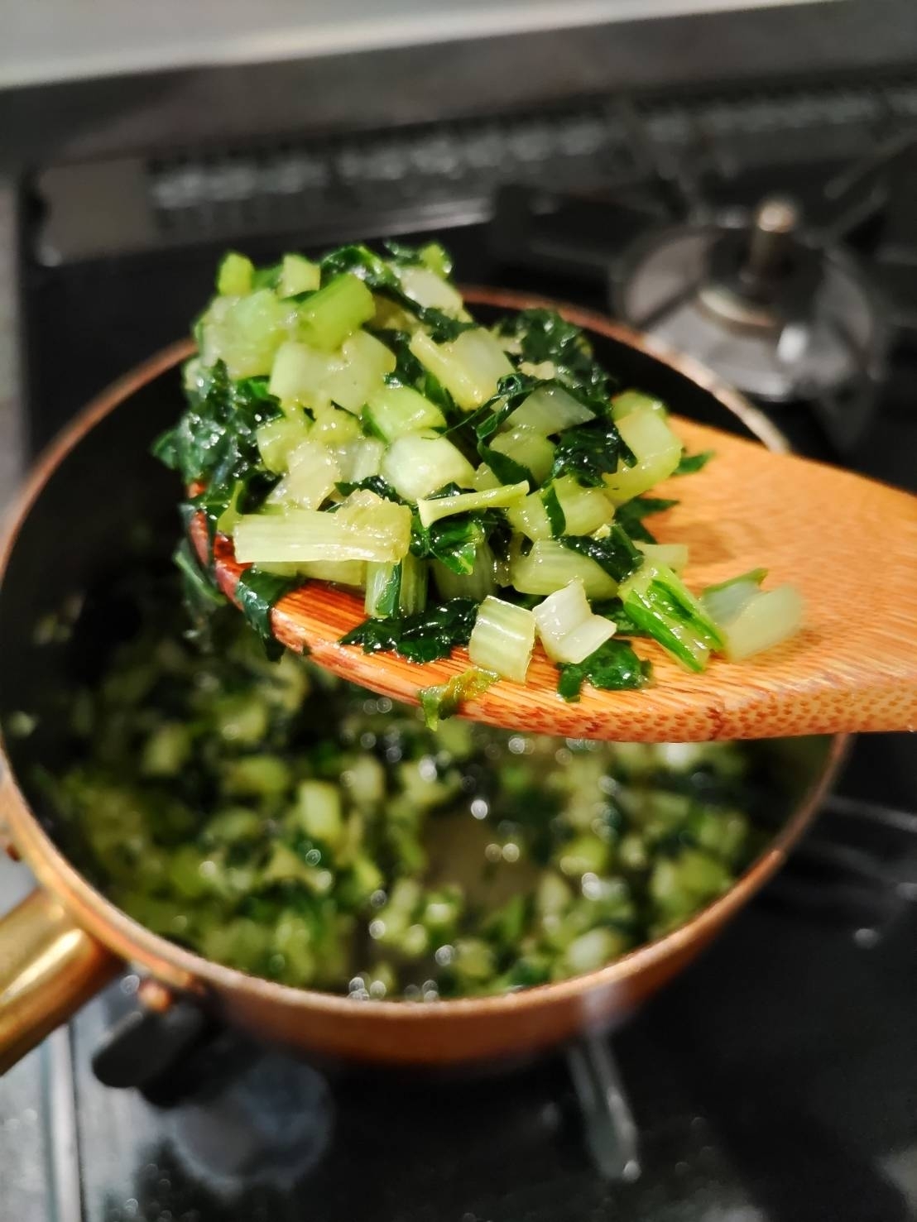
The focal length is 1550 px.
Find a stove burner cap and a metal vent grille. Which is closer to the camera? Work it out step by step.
Stove burner cap: at (756, 304), depth ≈ 46.3 cm
Metal vent grille: at (383, 170), depth ≈ 53.6 cm
Comparison: 46.3 < 53.6
Closer to the camera: stove burner cap
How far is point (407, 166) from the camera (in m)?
0.538
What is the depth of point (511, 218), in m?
0.490
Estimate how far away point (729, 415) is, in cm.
38.8
